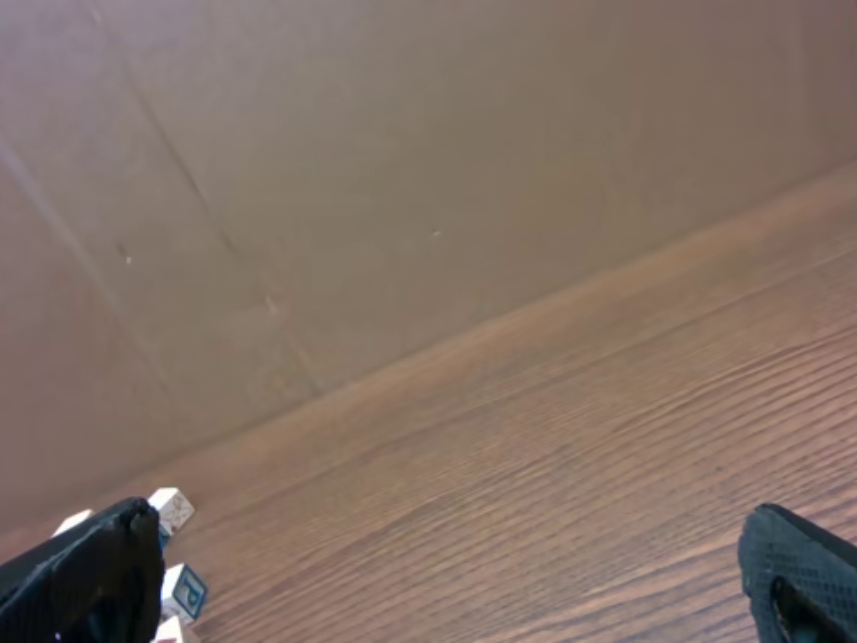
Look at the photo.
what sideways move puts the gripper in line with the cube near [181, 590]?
7.8 inches left
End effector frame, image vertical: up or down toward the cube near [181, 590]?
down
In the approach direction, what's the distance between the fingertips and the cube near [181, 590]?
8.4 inches
